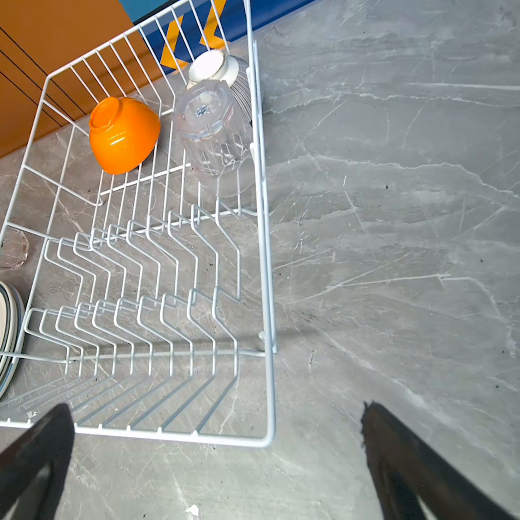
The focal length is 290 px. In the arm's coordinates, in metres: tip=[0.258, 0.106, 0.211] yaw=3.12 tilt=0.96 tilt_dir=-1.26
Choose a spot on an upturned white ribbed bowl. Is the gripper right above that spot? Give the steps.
Upturned white ribbed bowl: pixel (214, 68)
Spot straight below the gripper: (309, 400)
Error right in the image ~ -0.051 m
Error up in the image ~ 0.333 m
Image right, in the arm's axes = (cos(yaw), sin(yaw)) = (cos(3.12), sin(3.12)) = (-1.000, 0.022)
Image up, in the arm's axes = (-sin(yaw), cos(yaw)) = (-0.022, -1.000)
Move = error right * image right + error up * image up = -0.051 * (-1.000, 0.022) + 0.333 * (-0.022, -1.000) = (0.044, -0.334) m
Goal = tip + move = (0.258, 0.106) + (0.044, -0.334) = (0.302, -0.228) m
Distance to move = sqrt(0.044**2 + (-0.334)**2) = 0.337 m
Lined up (within 0.02 m)? 0.337 >= 0.02, so no
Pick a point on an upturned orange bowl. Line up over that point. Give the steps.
Upturned orange bowl: pixel (123, 135)
Spot straight below the gripper: (309, 400)
Error right in the image ~ -0.200 m
Error up in the image ~ 0.313 m
Image right, in the arm's axes = (cos(yaw), sin(yaw)) = (cos(3.12), sin(3.12)) = (-1.000, 0.022)
Image up, in the arm's axes = (-sin(yaw), cos(yaw)) = (-0.022, -1.000)
Move = error right * image right + error up * image up = -0.200 * (-1.000, 0.022) + 0.313 * (-0.022, -1.000) = (0.193, -0.317) m
Goal = tip + move = (0.258, 0.106) + (0.193, -0.317) = (0.451, -0.211) m
Distance to move = sqrt(0.193**2 + (-0.317)**2) = 0.371 m
Lined up before moving (within 0.02 m)? 0.371 >= 0.02, so no
